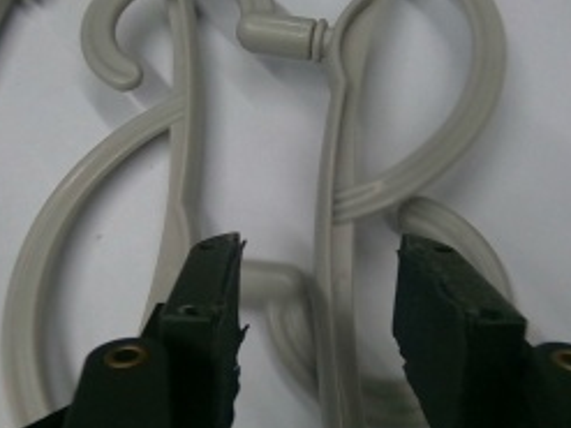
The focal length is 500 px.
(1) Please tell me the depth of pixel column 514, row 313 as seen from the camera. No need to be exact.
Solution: 7 cm
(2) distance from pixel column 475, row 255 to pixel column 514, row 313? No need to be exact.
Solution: 7 cm
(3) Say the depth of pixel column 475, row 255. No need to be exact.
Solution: 14 cm
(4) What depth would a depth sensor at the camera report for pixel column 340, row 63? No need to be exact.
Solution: 16 cm
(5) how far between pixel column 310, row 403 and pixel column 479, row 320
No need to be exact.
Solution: 7 cm
